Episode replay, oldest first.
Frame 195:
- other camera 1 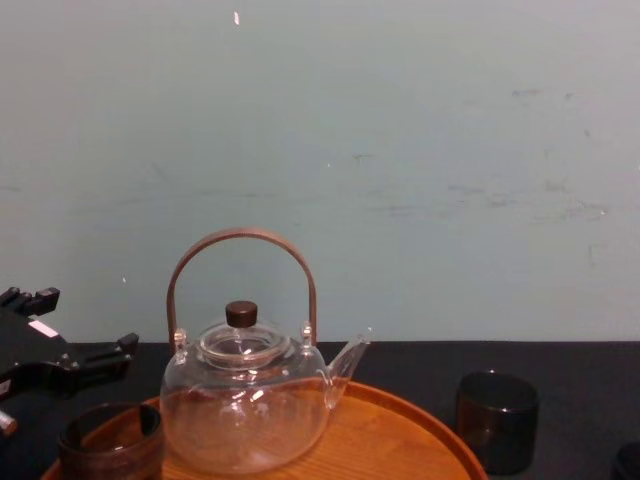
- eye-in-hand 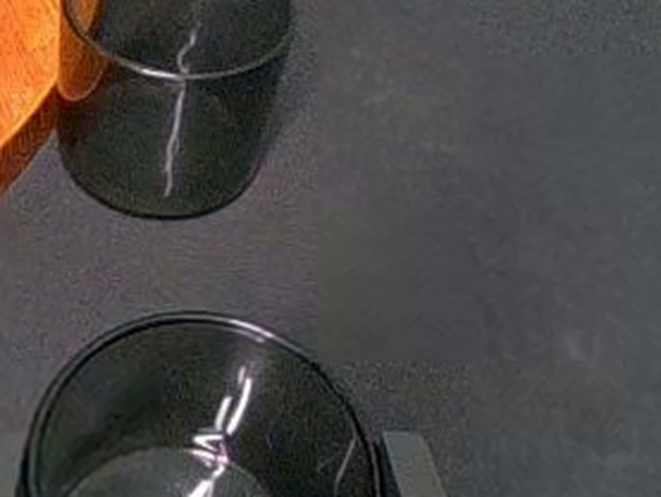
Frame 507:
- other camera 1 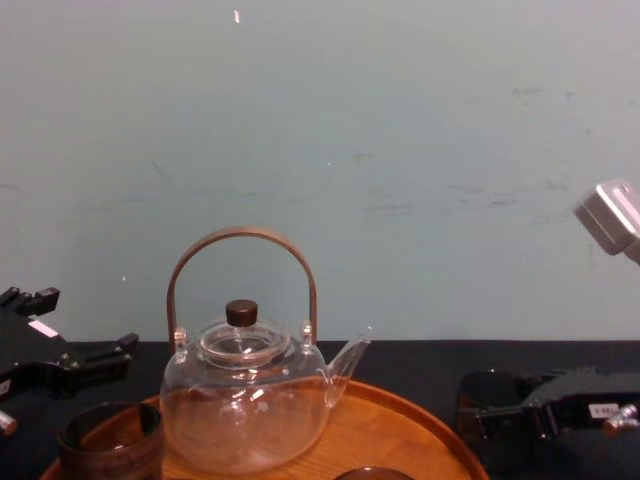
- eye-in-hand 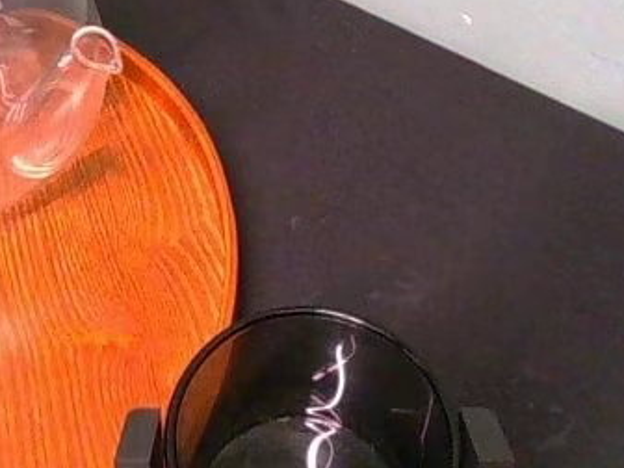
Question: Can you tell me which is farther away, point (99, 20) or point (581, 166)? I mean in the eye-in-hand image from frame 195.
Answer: point (581, 166)

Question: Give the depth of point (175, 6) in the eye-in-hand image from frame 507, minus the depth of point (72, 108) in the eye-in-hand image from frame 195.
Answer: 117mm

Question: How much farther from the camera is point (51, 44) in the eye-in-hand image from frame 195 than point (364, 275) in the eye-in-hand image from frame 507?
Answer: 41mm

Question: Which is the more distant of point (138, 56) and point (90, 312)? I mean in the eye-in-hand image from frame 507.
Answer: point (138, 56)

